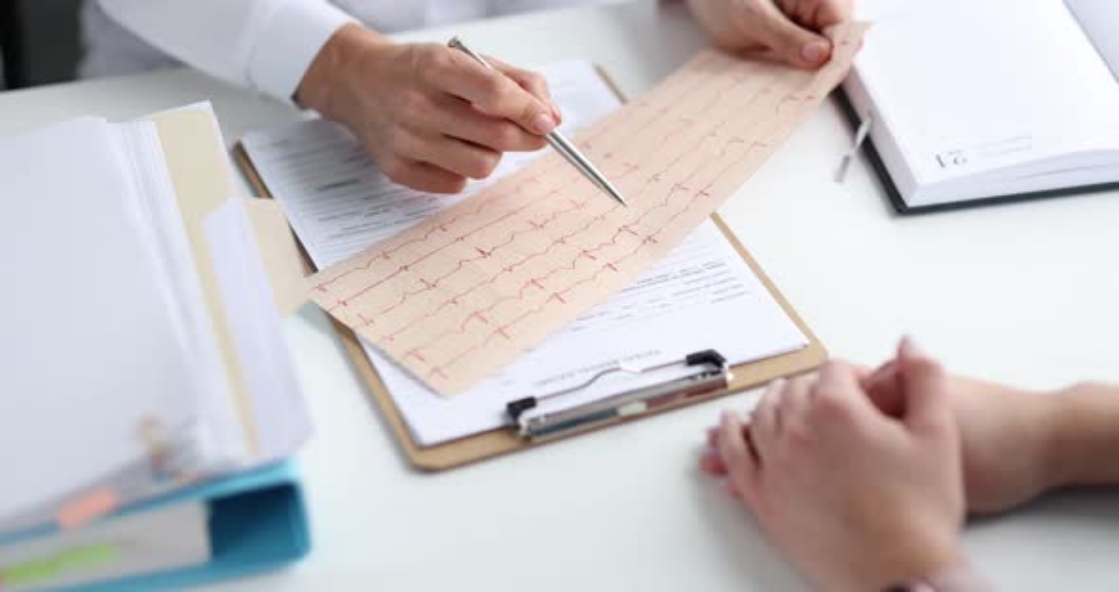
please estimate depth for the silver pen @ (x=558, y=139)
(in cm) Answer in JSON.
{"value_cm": 94.6}
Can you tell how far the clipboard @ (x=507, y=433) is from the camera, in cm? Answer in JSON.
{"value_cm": 83.7}
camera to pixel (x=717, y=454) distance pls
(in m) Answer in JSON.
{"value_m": 0.832}
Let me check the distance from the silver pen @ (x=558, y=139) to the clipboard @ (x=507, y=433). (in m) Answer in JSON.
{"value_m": 0.187}
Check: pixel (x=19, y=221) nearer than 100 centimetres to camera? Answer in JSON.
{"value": true}
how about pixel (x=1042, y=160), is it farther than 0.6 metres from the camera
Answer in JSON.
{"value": true}
